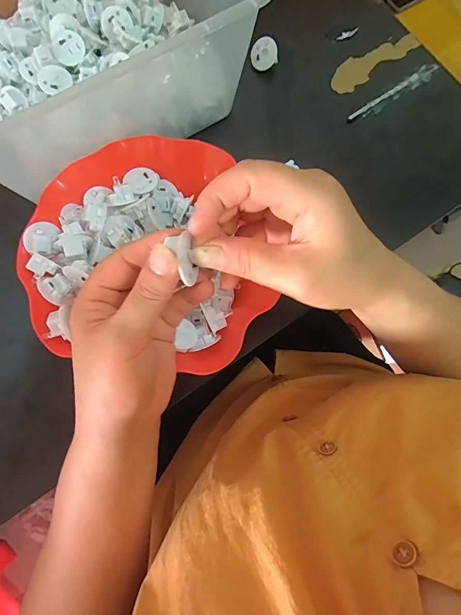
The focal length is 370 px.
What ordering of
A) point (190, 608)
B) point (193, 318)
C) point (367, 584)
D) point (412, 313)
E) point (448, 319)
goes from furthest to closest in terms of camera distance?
point (193, 318)
point (448, 319)
point (412, 313)
point (190, 608)
point (367, 584)

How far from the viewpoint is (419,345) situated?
293 mm

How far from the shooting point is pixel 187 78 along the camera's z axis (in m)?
0.38

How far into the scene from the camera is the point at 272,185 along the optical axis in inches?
7.43

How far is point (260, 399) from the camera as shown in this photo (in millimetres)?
361

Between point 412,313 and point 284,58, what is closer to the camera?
point 412,313

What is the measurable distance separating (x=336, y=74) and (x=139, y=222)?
0.31 metres

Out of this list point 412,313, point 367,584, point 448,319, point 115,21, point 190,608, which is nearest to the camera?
point 367,584

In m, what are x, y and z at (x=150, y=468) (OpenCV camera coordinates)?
(-0.058, 0.118, 0.268)

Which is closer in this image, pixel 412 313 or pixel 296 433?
pixel 412 313

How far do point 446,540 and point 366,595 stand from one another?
0.05 m

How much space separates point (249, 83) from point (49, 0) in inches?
9.62

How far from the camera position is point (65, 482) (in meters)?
0.24

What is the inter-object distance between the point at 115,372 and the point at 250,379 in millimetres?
268

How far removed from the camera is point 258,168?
0.19m

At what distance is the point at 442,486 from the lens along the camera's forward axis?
0.20m

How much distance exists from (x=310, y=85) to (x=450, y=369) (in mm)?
358

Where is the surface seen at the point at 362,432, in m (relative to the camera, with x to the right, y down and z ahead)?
(0.092, 0.087, 0.256)

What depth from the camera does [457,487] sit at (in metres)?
0.20

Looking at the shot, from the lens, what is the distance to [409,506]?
204 millimetres

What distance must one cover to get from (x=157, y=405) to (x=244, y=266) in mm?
113

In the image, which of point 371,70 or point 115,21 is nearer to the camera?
point 115,21

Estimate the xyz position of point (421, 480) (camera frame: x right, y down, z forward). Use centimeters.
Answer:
(10.8, 9.8, 20.8)
